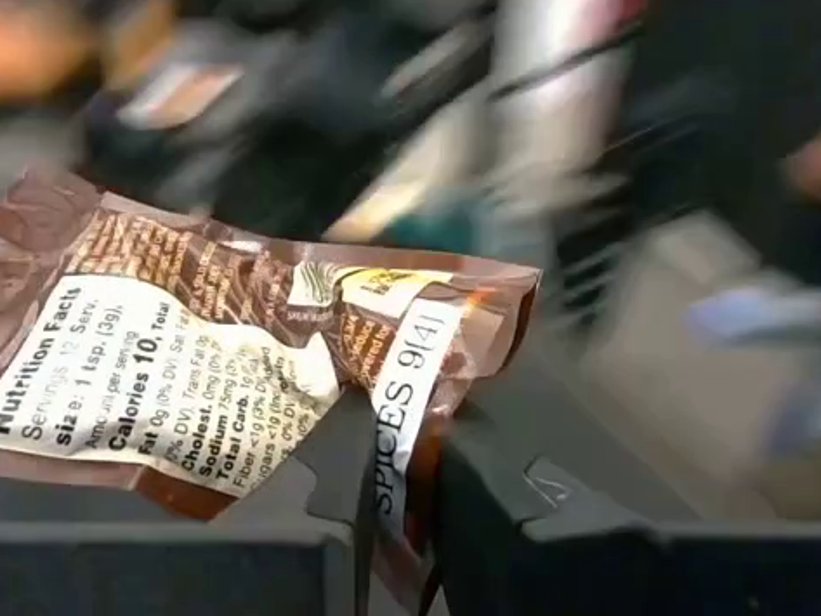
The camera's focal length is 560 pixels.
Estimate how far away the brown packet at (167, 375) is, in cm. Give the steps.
Real size: about 6.4 cm
Endpoints: (144, 491), (200, 217)
Apparent size = sqrt((200 - 144)^2 + (491 - 217)^2) = 280 px
Distance from the camera = focal length * real size / apparent size = 560 * 6.4 / 280 = 12.8 cm
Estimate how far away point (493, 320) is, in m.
0.11
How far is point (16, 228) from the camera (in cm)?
14.9
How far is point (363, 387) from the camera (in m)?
0.10
